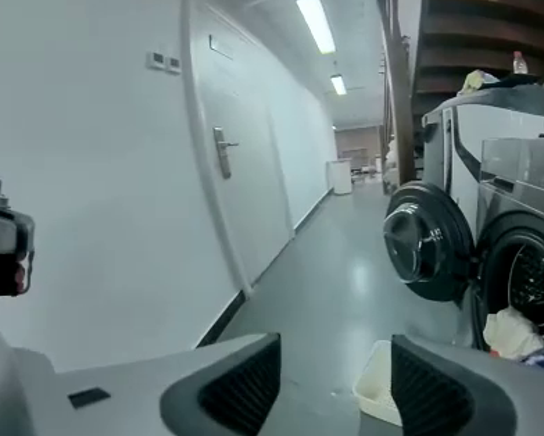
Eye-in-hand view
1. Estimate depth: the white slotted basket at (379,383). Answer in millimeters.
567 mm
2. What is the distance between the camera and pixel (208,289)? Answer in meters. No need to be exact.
1.18 m
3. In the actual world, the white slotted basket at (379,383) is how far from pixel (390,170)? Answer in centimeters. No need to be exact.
207 cm
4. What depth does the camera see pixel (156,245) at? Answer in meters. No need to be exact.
0.94 m
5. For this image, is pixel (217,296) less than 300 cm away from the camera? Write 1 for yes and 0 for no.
1
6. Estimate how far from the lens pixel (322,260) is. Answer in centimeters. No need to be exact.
175 cm
